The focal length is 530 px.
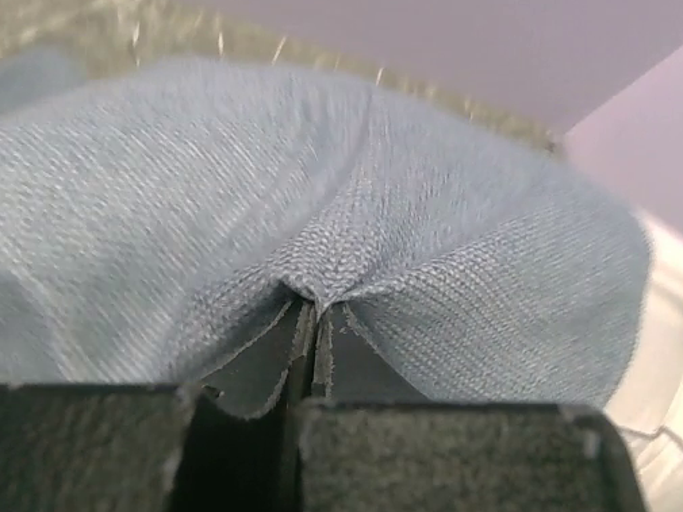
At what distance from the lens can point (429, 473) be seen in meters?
0.03

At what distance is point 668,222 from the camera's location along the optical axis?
0.75 m

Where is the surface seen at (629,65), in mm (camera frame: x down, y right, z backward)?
(-293, 443, -792)

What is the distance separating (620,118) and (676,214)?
193mm

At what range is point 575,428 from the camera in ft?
0.11

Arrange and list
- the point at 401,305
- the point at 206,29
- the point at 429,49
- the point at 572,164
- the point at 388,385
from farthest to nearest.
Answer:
the point at 572,164, the point at 429,49, the point at 206,29, the point at 401,305, the point at 388,385

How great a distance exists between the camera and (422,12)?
678 mm

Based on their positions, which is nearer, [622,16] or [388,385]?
[388,385]

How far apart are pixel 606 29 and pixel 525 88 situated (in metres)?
0.14

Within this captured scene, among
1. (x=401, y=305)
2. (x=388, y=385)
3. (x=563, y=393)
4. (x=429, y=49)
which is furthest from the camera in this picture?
(x=429, y=49)

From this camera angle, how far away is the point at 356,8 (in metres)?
0.67

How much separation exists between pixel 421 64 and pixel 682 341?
0.59 metres

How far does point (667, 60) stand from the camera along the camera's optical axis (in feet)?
2.55

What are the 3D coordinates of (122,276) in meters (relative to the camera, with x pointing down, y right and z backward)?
(0.006, -0.064, -0.155)

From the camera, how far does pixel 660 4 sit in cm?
68.9

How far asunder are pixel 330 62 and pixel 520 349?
61.3cm

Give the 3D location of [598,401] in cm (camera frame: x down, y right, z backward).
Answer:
(6.0, 10.6, -21.9)

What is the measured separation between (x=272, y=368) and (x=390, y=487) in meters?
0.06

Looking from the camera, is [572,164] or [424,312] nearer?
[424,312]

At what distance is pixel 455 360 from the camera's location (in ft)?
0.56

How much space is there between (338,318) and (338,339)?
14 millimetres

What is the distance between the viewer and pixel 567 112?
88.6 cm

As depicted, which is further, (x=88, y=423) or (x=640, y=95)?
(x=640, y=95)
